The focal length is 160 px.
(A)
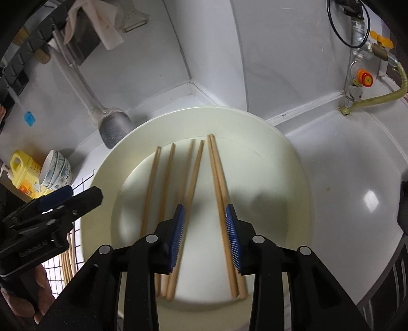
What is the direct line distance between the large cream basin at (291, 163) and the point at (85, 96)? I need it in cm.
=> 46.0cm
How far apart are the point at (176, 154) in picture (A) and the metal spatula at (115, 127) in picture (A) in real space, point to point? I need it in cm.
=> 18.5cm
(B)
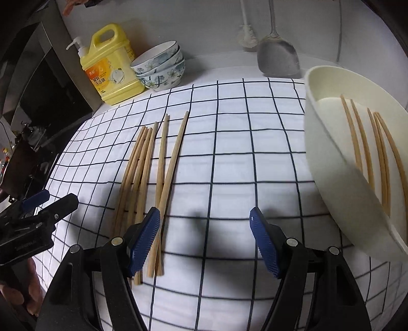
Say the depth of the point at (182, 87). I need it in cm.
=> 27.3cm
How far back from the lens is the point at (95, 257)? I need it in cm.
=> 6.1cm
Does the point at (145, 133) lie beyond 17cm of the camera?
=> yes
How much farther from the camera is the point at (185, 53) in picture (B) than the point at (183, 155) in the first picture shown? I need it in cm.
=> 6.3cm
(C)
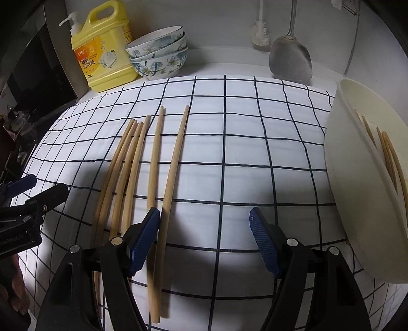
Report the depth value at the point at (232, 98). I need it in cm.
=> 20.2cm
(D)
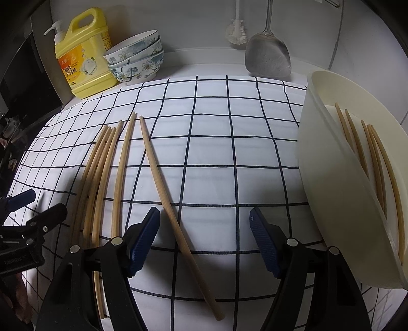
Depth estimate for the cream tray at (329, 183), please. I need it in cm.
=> 8.0cm
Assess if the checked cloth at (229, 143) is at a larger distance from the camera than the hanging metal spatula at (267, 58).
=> no
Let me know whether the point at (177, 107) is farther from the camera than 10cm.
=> yes
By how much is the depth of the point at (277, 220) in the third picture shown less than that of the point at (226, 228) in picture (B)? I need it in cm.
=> 2.4cm
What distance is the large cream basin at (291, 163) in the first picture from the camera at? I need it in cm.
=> 15.4cm
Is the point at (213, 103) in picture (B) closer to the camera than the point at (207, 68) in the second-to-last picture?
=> yes
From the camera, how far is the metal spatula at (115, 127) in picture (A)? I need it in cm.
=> 30.8cm
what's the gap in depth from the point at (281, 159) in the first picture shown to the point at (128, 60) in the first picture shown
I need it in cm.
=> 9.9cm
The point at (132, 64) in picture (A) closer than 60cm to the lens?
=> yes
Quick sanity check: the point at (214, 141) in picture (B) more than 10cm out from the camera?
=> yes
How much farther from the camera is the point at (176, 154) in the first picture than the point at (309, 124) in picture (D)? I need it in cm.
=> 15.4cm
